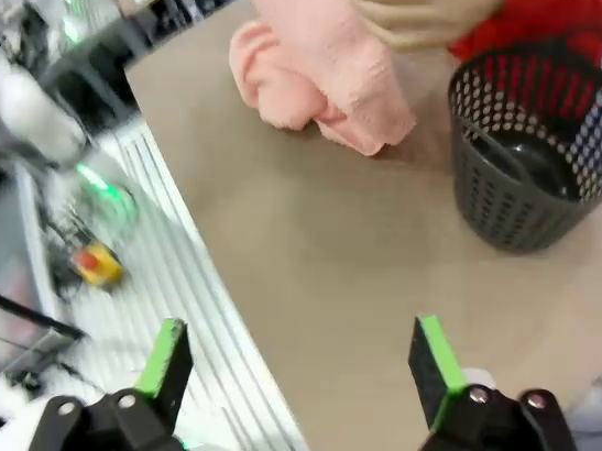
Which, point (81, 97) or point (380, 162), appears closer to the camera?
point (380, 162)

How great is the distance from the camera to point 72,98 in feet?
6.78

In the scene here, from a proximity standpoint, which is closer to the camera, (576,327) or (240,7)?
(576,327)

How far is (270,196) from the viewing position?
662 millimetres

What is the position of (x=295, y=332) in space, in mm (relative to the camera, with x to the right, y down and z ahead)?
(-7, 152, 550)

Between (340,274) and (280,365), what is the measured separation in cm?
15.7

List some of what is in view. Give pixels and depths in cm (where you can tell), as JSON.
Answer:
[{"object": "towel", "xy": [313, 54]}, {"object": "basket", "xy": [533, 152], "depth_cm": 56.3}]

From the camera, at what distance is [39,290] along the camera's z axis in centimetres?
83.5

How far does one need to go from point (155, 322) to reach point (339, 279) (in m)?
0.42

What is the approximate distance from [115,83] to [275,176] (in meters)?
1.68

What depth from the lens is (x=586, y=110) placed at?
1.462ft

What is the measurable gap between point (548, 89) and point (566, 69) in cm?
4.6

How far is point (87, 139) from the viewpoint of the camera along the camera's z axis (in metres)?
0.88

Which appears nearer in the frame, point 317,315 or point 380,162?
point 317,315

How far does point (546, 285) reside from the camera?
0.49 metres

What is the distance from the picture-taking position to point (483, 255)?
1.750 ft

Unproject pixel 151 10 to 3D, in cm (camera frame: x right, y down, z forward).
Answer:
(-79.2, -115.2, 180.6)

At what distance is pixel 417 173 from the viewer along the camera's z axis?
0.61 meters
